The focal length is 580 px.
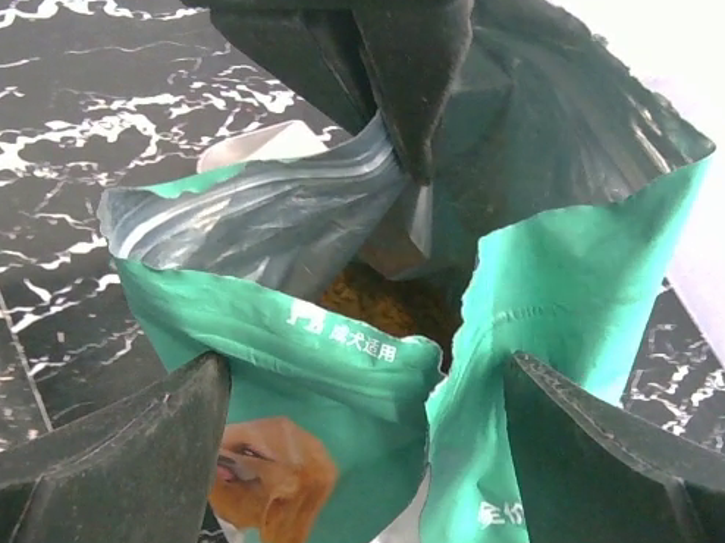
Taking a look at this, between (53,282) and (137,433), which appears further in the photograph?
(53,282)

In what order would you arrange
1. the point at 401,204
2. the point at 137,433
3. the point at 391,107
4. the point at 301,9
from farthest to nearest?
the point at 401,204, the point at 391,107, the point at 301,9, the point at 137,433

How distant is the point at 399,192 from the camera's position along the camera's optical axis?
175 millimetres

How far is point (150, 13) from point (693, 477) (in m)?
0.633

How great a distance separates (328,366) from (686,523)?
0.081m

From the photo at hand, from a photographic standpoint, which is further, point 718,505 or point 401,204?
point 401,204

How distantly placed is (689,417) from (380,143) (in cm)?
64.8

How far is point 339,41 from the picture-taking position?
13.0 centimetres

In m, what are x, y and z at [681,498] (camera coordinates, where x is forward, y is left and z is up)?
(0.064, -0.036, -0.026)

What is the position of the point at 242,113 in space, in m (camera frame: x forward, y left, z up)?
(0.570, 0.117, 0.155)

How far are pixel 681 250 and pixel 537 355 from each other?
2.249ft

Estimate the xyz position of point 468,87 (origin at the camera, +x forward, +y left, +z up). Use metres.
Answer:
(0.169, -0.031, 0.054)

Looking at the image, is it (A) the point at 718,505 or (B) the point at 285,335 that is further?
(B) the point at 285,335

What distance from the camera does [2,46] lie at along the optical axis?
496mm

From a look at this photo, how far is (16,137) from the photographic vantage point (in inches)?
18.39

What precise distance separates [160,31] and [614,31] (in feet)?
1.771

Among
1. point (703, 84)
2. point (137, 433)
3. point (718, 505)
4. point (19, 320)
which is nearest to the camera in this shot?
point (718, 505)

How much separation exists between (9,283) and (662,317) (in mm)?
691

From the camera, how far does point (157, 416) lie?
3.99 inches

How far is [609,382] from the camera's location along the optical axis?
0.458ft

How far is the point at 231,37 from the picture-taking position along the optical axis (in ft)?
0.421

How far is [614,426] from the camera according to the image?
0.300ft

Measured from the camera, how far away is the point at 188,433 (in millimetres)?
117
